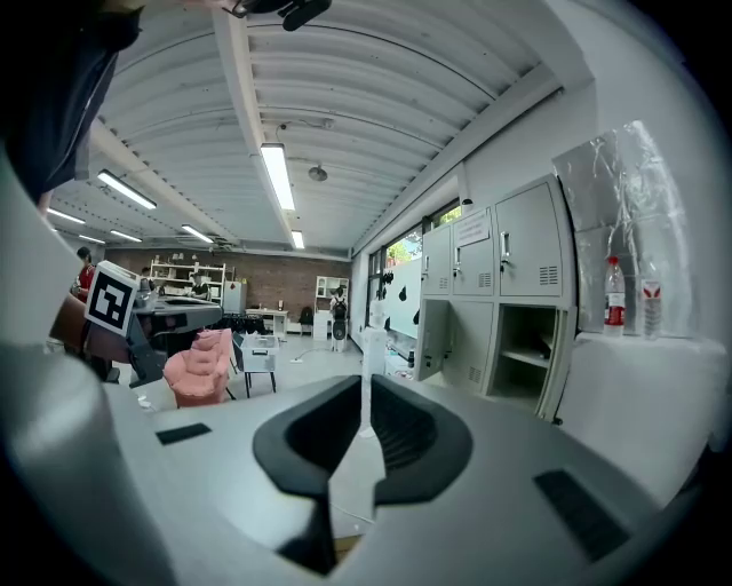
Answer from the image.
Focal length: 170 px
### the camera and the open door at pixel x=432, y=335 less than 1 ft apart?
No.

### the camera and the spot at pixel x=419, y=285 less than 20 ft apart?
Yes.

### the camera and the spot at pixel x=382, y=286 less than 20 ft apart?
Yes.

### the camera and the spot at pixel x=291, y=305 less than 40 ft apart?
Yes.

### the camera and the spot at pixel x=275, y=310 less than 26 ft apart?
Yes.

### the camera and the spot at pixel x=252, y=168 less than 10 ft apart?
Yes.

### Find the depth of the spot at pixel x=353, y=293.
The spot at pixel x=353, y=293 sits about 16.8 ft away.

### The open door at pixel x=432, y=335 is how far from the spot at pixel x=275, y=310?
About 16.5 ft apart.

